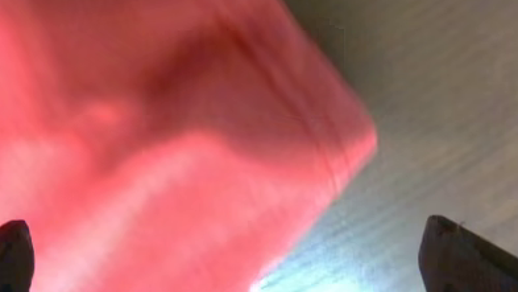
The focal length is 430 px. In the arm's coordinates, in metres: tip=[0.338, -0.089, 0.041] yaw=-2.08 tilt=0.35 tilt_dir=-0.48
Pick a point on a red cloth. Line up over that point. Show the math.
Red cloth: at (70, 78)
Going straight down, the gripper lands at: (224, 189)
Error right in the picture: about -0.052 m
Error up in the picture: about 0.037 m
Picture right, in the arm's axes = (cos(yaw), sin(yaw)) = (cos(-2.08), sin(-2.08)) = (-0.487, -0.873)
Picture up, in the arm's axes = (-sin(yaw), cos(yaw)) = (0.873, -0.487)
Move = error right * picture right + error up * picture up = -0.052 * (-0.487, -0.873) + 0.037 * (0.873, -0.487) = (0.058, 0.027) m
New position = tip + move = (0.338, -0.089) + (0.058, 0.027) = (0.396, -0.062) m
Distance to move = sqrt(0.058^2 + 0.027^2) = 0.064 m
Already lined up (within 0.02 m)? 0.064 >= 0.02, so no
